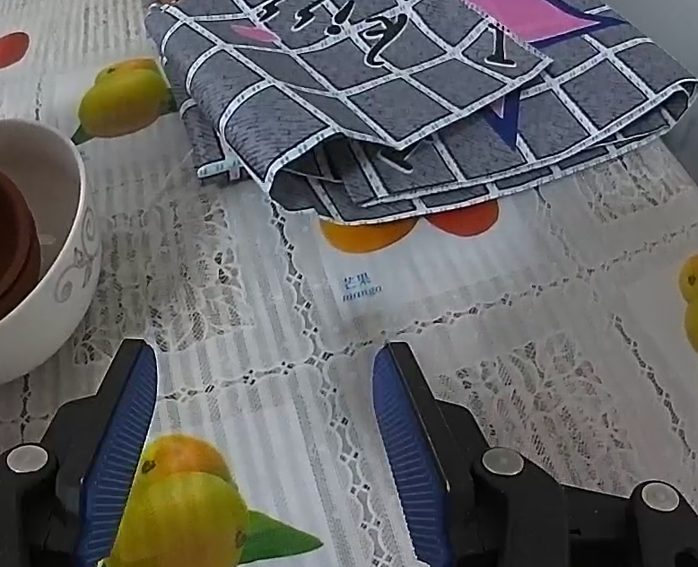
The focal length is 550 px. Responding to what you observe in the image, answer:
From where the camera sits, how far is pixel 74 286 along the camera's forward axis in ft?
0.583

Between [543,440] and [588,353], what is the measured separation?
0.042 metres

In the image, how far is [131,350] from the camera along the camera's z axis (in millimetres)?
100

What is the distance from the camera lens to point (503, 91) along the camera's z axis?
9.78 inches

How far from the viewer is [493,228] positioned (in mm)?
246

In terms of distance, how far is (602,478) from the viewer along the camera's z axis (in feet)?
0.600

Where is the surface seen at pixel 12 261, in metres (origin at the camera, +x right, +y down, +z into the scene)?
(-0.128, -0.006, 0.183)

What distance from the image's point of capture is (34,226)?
19.4 centimetres

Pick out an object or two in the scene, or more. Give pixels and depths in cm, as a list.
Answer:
- folded cloth (425, 87): 25.4 cm
- white bowl (66, 266): 16.8 cm

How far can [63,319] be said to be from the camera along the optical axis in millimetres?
178

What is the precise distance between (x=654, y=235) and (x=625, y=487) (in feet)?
0.405

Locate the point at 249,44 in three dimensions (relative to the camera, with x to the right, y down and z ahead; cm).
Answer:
(-4.7, -11.7, 24.9)

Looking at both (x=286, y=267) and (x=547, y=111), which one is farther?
(x=547, y=111)

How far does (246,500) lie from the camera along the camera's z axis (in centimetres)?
18.4

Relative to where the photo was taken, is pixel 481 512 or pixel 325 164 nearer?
pixel 481 512

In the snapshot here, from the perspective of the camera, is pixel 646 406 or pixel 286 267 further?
pixel 286 267

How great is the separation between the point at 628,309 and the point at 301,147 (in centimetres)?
15.4

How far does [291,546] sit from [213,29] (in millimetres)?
236
